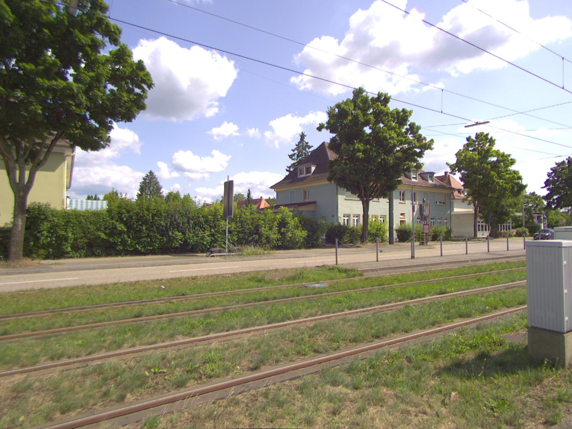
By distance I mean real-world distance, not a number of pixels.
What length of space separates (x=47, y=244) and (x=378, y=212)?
3166cm

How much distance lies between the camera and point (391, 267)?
11.8m

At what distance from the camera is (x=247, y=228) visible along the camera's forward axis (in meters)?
23.0

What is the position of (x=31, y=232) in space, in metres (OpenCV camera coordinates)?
(-12.11, 0.82, 16.13)

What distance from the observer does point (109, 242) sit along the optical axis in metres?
18.3

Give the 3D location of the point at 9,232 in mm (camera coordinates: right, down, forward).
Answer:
(-12755, 787, 15535)

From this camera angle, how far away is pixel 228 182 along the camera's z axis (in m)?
19.2

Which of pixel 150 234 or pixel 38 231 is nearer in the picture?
pixel 38 231

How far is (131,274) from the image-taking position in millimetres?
8876

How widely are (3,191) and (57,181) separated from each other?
9.22 feet

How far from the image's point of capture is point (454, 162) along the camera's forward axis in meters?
44.0

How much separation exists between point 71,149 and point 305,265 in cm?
2134

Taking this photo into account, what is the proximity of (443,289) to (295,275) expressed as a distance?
3.82 m

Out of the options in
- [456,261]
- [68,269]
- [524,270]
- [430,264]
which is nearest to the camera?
[524,270]

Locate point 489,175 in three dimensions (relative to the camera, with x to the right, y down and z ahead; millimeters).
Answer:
(22672, -4165, 40757)

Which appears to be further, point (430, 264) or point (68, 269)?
point (430, 264)

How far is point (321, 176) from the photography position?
37082mm

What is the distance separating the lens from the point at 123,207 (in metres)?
18.5

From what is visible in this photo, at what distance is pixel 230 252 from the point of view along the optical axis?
1797 cm

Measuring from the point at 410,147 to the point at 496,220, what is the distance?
38393mm

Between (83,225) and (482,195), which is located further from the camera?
(482,195)

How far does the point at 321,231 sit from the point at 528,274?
933 inches

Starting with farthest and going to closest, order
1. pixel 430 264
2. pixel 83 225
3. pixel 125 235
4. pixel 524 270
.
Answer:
pixel 125 235 > pixel 83 225 > pixel 430 264 > pixel 524 270
